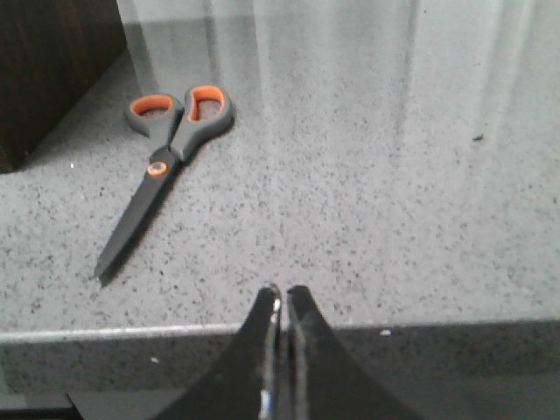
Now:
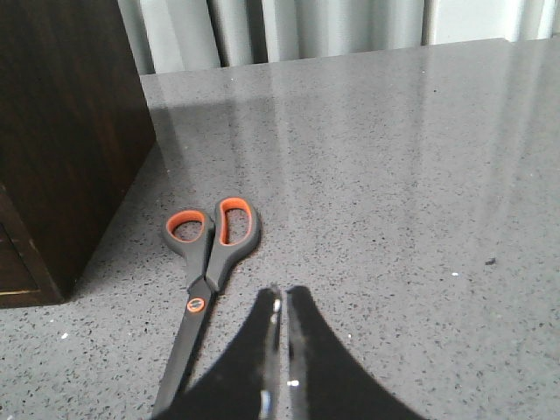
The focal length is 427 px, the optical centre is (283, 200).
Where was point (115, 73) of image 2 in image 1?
out of view
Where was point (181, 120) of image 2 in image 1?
[155, 32]
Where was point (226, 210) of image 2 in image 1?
[197, 99]
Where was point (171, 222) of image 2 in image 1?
[136, 105]
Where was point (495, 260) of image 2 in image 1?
[483, 137]
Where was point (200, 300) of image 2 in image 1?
[162, 164]
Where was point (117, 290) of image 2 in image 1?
[72, 163]
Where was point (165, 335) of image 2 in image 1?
[122, 197]
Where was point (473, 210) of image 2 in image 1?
[462, 99]
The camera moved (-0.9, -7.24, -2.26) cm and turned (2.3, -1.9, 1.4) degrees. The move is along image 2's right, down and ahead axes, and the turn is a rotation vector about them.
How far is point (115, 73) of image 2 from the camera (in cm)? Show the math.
Match in image 1: out of view, so can't triangulate
Estimated depth ≈ 39.6 cm
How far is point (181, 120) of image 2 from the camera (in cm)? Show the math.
Match in image 1: (155, 32)
Lens distortion: small
Corrected for the turn = (155, 32) rotated by (-2.3, 1.9, -1.4) degrees = (168, 56)
Disparity in y = 56 − 120 = -64 px
Pixels from centre = 56 − 200 = -144 px
Depth = (focal length × move down − pixels from centre × move ahead) / disparity = (427 × (-7.24) − (-144) × (-2.26)) / (-64) = (-3091.48 − 325.44) / (-64) = -3416.92 / (-64) = 53.4 cm
